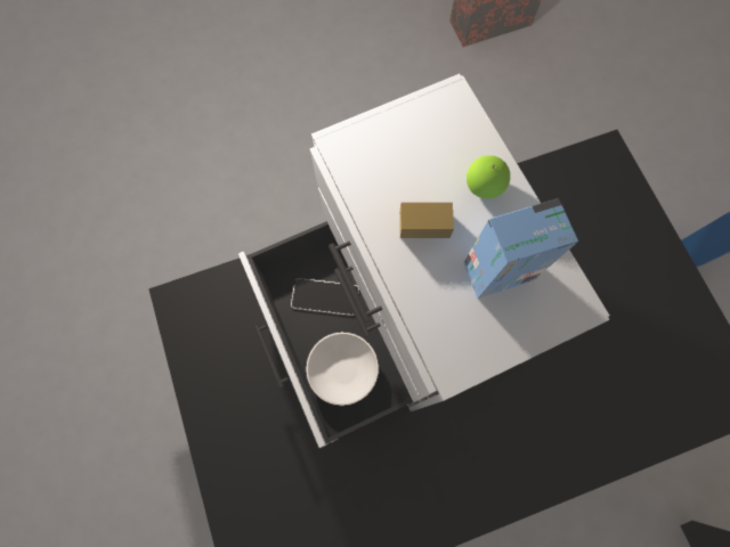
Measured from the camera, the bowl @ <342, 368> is 1.14m away.
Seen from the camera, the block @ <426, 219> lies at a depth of 0.75m.
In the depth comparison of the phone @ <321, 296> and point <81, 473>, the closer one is the phone @ <321, 296>.
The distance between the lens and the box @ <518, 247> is 0.60m.
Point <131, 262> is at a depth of 2.30m.
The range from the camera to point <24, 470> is 2.06m.
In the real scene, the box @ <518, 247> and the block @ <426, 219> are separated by 0.19m, point to point.
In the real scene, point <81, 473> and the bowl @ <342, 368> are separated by 1.52m, point to point.
